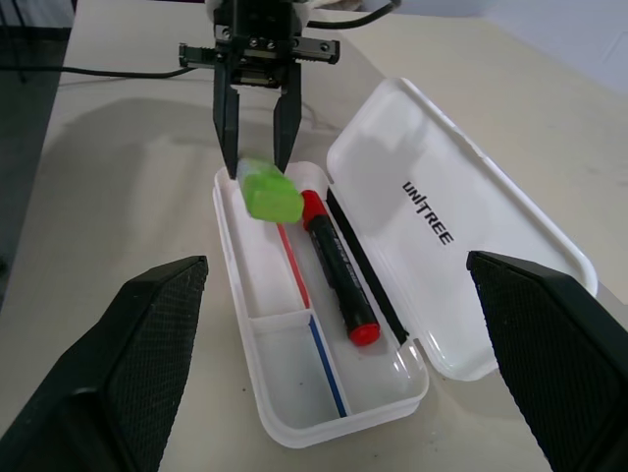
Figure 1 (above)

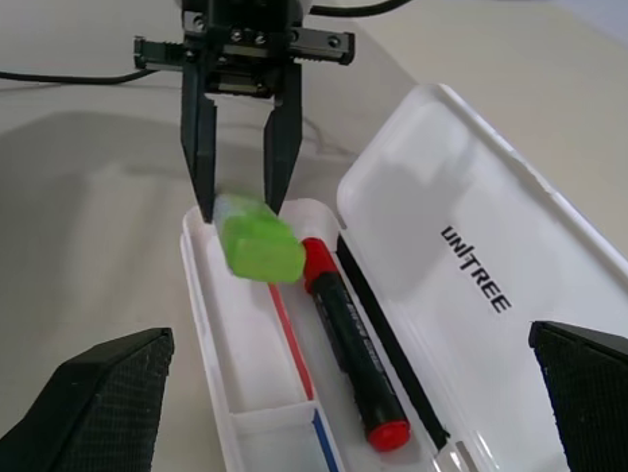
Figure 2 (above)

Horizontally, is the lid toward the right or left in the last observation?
right
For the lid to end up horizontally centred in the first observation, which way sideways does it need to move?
left
